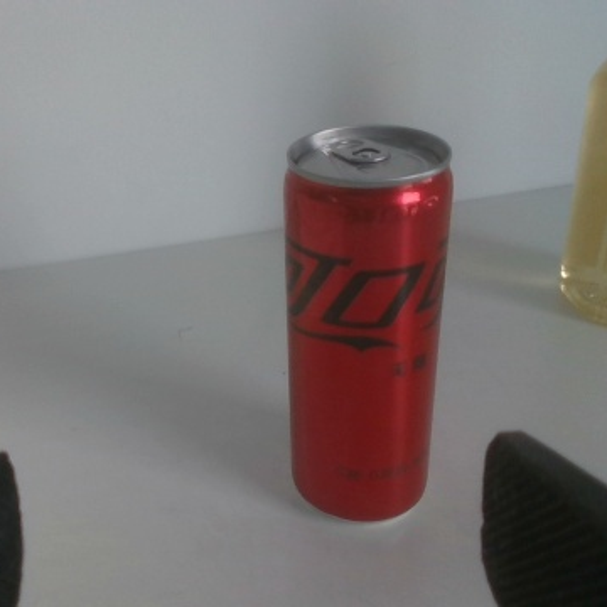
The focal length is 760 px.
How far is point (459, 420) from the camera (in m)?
0.376
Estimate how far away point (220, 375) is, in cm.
42.1
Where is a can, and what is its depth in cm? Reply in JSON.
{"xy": [366, 321], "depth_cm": 25.3}
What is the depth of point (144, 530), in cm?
32.4
